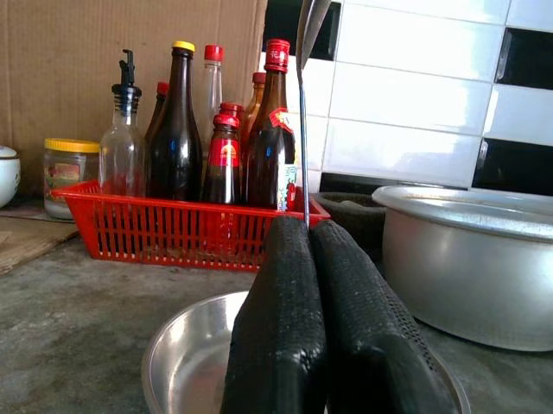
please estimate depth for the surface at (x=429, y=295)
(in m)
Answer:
Its depth is about 0.323 meters.
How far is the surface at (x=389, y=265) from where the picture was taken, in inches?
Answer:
It's 14.7 inches away.
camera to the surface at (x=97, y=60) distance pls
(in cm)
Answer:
57.3 centimeters from the camera.
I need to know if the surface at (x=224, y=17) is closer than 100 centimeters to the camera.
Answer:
yes
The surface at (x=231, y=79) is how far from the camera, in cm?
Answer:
About 58.3 centimeters from the camera.
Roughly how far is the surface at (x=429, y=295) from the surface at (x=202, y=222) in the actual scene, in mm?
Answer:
That's roughly 247 millimeters.
